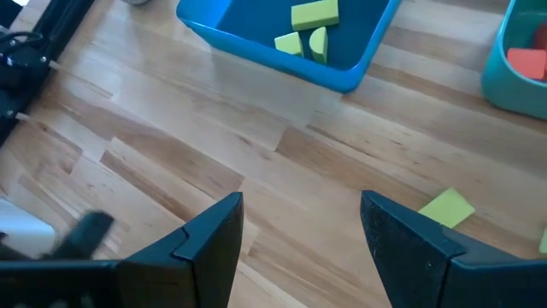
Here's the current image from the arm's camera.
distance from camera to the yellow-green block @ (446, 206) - 26.5 centimetres
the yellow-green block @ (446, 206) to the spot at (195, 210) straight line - 28.4 centimetres
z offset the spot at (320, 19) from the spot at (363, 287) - 6.6 centimetres
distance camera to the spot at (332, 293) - 29.1 centimetres
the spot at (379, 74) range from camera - 33.3 centimetres
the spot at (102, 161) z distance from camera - 41.8 centimetres
